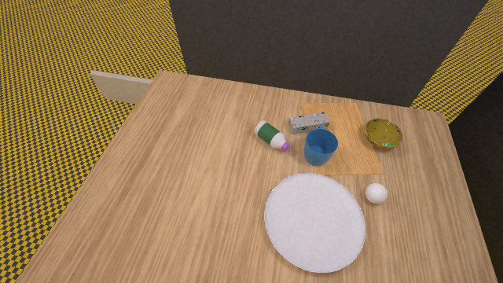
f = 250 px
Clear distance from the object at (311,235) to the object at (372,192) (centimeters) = 3.2
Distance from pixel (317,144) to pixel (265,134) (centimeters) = 17.8
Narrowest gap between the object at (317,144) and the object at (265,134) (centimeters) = 4.4
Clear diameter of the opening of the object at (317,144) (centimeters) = 9.1
